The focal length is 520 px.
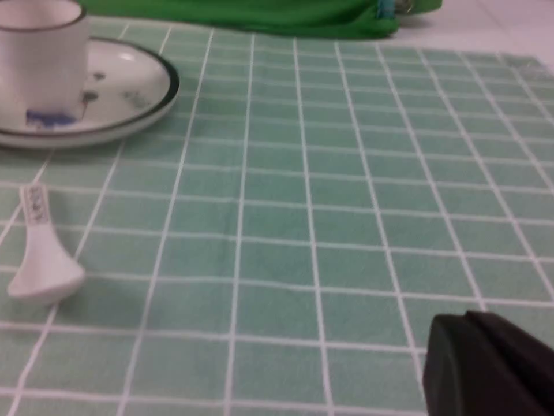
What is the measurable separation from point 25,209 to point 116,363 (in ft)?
0.429

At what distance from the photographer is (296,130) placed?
45.2 centimetres

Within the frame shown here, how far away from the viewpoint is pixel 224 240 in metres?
0.336

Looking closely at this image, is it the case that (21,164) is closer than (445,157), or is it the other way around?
(21,164)

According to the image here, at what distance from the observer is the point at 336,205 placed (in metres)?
0.374

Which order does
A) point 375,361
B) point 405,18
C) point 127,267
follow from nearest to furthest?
point 375,361
point 127,267
point 405,18

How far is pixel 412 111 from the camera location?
19.55 inches

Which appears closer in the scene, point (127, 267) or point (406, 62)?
point (127, 267)

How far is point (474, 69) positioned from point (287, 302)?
1.349ft

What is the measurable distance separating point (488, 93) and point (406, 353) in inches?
14.08

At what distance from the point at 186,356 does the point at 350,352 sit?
86 millimetres

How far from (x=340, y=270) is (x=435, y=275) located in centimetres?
6.0

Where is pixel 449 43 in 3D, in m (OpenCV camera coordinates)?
(0.210, -0.200, 0.643)

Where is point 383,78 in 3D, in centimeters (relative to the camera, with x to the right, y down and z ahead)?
(11.1, -13.4, 54.9)

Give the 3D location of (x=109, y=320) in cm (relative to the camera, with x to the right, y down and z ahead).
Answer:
(-9.0, 6.0, 27.9)

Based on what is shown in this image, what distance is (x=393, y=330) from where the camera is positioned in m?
0.289

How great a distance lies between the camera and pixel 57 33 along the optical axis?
371 mm

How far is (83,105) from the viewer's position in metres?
0.440

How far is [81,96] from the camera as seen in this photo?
0.438 metres

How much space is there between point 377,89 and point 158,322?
0.347 meters

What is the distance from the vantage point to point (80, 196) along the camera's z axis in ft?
1.178

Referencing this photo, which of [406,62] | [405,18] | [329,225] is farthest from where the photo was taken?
[405,18]

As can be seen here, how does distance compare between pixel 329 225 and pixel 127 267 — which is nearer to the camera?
pixel 127 267
